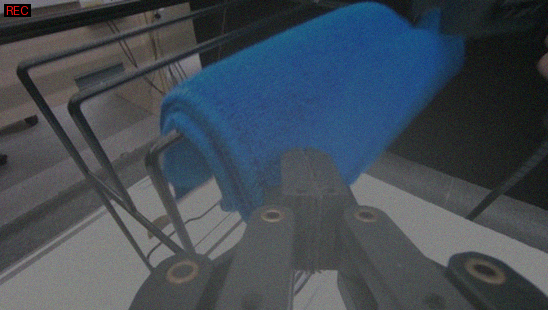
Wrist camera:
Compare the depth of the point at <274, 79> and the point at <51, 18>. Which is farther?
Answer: point at <51, 18>
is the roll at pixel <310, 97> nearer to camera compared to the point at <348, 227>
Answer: No
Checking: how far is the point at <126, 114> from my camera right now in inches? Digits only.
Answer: 65.1
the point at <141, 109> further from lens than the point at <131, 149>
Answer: Yes
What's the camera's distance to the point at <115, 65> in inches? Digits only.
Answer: 48.6
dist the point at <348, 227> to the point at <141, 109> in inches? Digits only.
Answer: 73.3
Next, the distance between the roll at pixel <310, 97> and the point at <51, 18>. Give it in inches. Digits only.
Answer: 36.4
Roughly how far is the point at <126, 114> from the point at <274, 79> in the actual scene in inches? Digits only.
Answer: 70.2
